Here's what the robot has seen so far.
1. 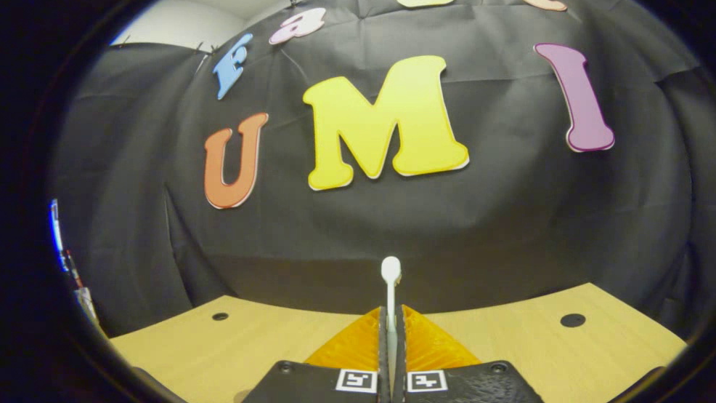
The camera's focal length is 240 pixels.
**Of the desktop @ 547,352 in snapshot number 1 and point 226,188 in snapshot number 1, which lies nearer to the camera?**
desktop @ 547,352 in snapshot number 1

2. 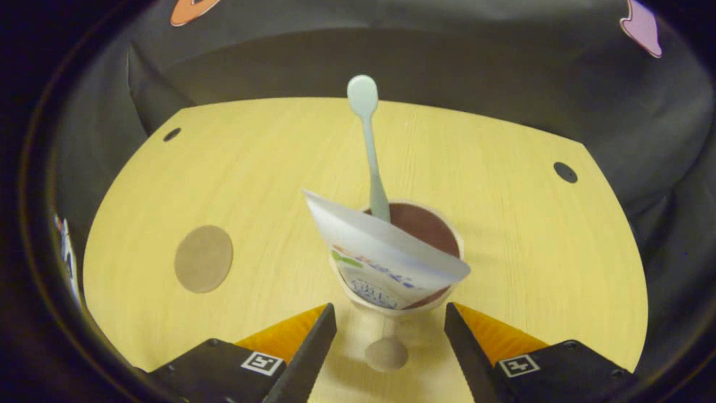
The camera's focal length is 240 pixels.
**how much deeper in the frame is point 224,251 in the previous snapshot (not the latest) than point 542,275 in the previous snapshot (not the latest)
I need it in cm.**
22.6

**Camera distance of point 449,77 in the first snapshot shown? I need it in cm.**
40.5

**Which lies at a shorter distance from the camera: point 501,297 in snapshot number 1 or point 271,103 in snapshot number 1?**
point 501,297 in snapshot number 1

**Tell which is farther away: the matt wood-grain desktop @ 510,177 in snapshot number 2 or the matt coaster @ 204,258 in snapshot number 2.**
matt wood-grain desktop

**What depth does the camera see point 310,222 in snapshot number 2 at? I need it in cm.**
23.9

